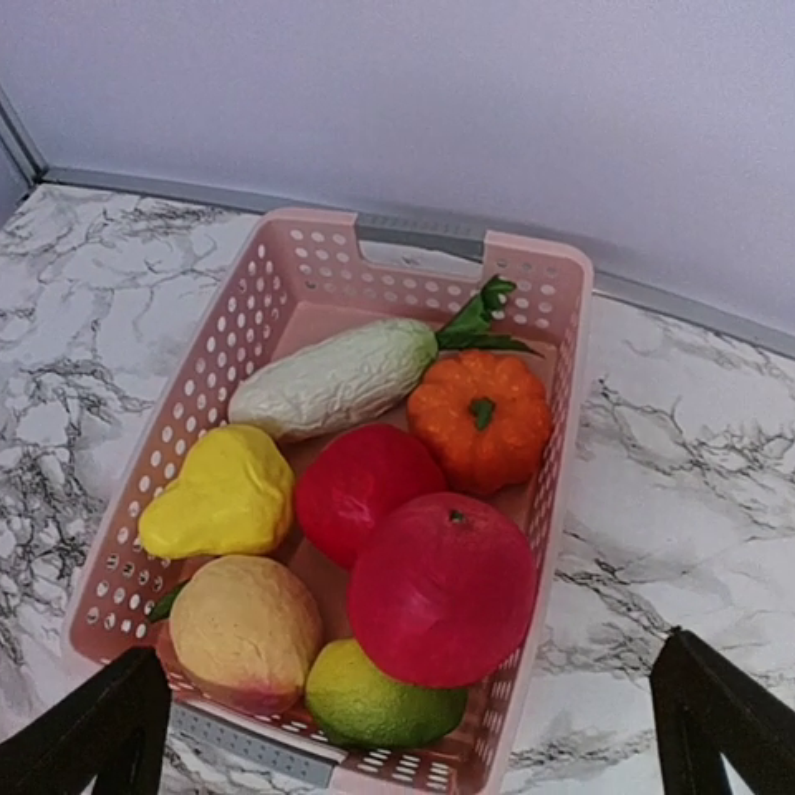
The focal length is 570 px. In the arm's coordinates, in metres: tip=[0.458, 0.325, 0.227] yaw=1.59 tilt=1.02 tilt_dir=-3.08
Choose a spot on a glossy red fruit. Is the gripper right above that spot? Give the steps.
Glossy red fruit: at (443, 583)
Where the gripper would land: (432, 696)
Offset right in the picture ≈ 0.006 m
Offset up in the picture ≈ 0.039 m
Picture right, in the arm's axes = (cos(yaw), sin(yaw)) = (cos(1.59), sin(1.59)) = (-0.019, 1.000)
Picture up, in the arm's axes = (-sin(yaw), cos(yaw)) = (-1.000, -0.019)
Move = offset right × picture right + offset up × picture up = 0.006 × (-0.019, 1.000) + 0.039 × (-1.000, -0.019) = (-0.039, 0.005) m
Target = tip + move = (0.458, 0.325) + (-0.039, 0.005) = (0.419, 0.330) m
Distance to move = √((-0.039)² + 0.005²) = 0.039 m
Lined up (within 0.02 m)? 0.039 ≥ 0.02, so no
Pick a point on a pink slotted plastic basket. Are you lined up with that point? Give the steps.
Pink slotted plastic basket: at (300, 285)
Where the gripper would land: (432, 696)
Offset right in the picture ≈ -0.085 m
Offset up in the picture ≈ 0.268 m
Picture right, in the arm's axes = (cos(yaw), sin(yaw)) = (cos(1.59), sin(1.59)) = (-0.019, 1.000)
Picture up, in the arm's axes = (-sin(yaw), cos(yaw)) = (-1.000, -0.019)
Move = offset right × picture right + offset up × picture up = -0.085 × (-0.019, 1.000) + 0.268 × (-1.000, -0.019) = (-0.266, -0.090) m
Target = tip + move = (0.458, 0.325) + (-0.266, -0.090) = (0.192, 0.235) m
Distance to move = √((-0.266)² + (-0.090)²) = 0.281 m
Lined up (within 0.02 m)? 0.281 ≥ 0.02, so no
